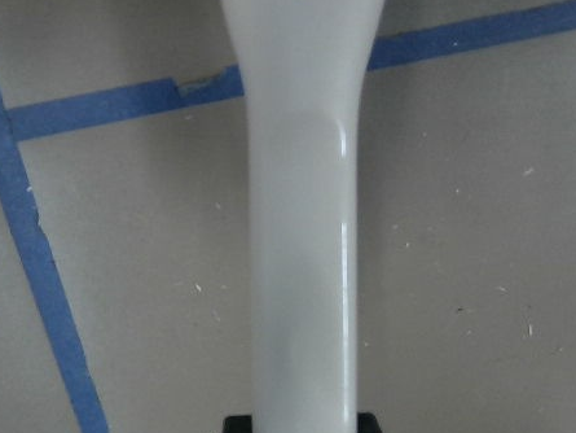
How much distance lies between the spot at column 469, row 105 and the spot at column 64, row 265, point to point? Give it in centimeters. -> 14.9
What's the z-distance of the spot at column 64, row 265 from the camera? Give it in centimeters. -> 19.3
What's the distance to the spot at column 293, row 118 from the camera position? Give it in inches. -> 5.5
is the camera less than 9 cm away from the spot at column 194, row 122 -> No.
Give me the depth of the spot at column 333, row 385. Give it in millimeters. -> 144
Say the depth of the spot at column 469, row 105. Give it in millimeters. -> 215
